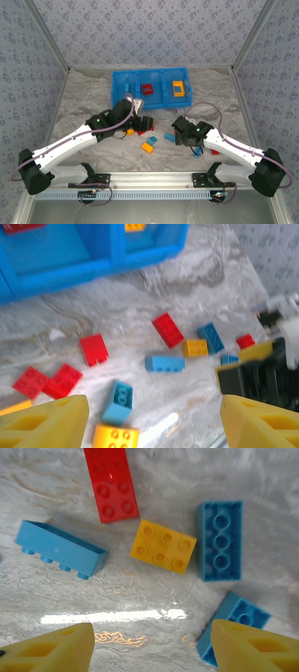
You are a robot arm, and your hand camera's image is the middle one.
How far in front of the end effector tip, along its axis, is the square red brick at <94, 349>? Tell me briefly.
Something like 16.3 centimeters.
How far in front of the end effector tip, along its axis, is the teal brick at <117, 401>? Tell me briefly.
Something like 12.7 centimeters.
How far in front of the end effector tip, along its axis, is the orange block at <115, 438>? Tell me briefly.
Something like 8.8 centimeters.
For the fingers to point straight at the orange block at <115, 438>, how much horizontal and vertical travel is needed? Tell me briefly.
The offset is 5.0 centimeters left and 15.1 centimeters down.
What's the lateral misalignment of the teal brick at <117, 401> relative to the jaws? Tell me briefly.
For the teal brick at <117, 401>: 5.1 centimeters left.
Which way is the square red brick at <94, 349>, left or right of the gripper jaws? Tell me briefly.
That's left.
